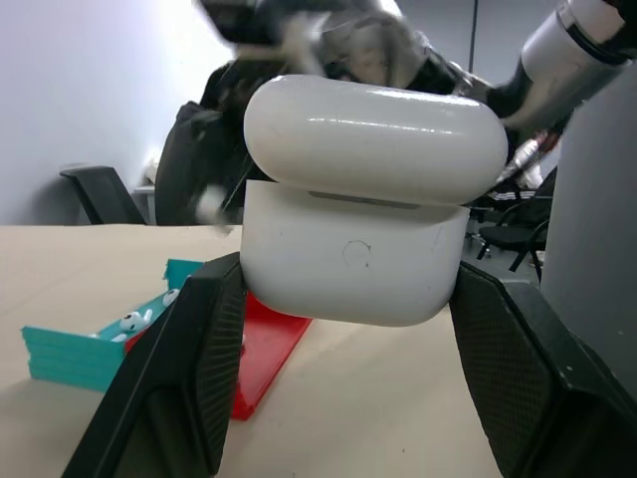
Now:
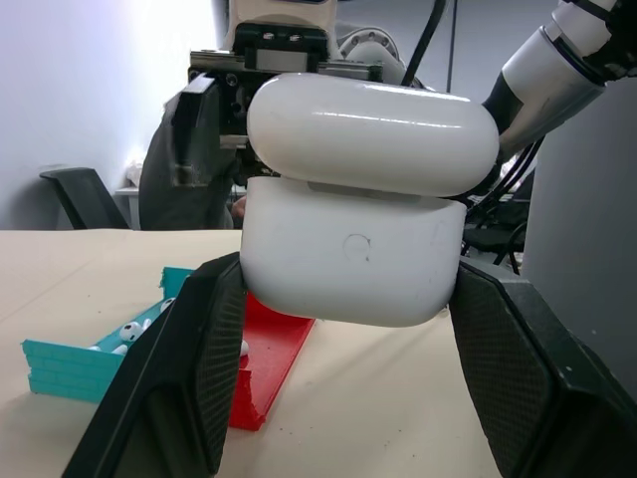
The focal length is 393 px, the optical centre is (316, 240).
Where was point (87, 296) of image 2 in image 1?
[95, 288]
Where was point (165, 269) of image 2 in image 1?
[169, 261]
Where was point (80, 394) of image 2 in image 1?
[78, 381]
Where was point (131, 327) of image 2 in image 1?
[132, 316]
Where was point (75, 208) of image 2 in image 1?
[93, 205]
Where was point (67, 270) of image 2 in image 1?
[79, 263]
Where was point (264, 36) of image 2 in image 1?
moved
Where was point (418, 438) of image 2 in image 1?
[411, 431]
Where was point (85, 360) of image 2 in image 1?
[81, 347]
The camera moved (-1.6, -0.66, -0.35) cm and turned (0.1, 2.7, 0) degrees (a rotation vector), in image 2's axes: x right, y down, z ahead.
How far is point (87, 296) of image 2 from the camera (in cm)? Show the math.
In image 1: (95, 288)
Lens distortion: small
With the camera's turn undone = (95, 288) rotated by (-0.1, -2.7, 0) degrees = (70, 290)
Disparity in x = 70 - 87 = -17 px
Pixels from centre = 70 - 316 = -246 px
Depth = (focal length × move right - pixels from centre × move ahead) / disparity = (393 × (-1.6) - (-246) × (-0.35)) / (-17) = (-628.8 - 86.1) / (-17) = -714.9 / (-17) = 42.1 cm
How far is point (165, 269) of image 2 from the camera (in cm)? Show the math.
In image 1: (169, 261)
Lens distortion: small
With the camera's turn undone = (169, 261) rotated by (-0.1, -2.7, 0) degrees = (147, 262)
Disparity in x = 147 - 165 = -18 px
Pixels from centre = 147 - 316 = -169 px
Depth = (focal length × move right - pixels from centre × move ahead) / disparity = (393 × (-1.6) - (-169) × (-0.35)) / (-18) = (-628.8 - 59.15) / (-18) = -687.95 / (-18) = 38.2 cm
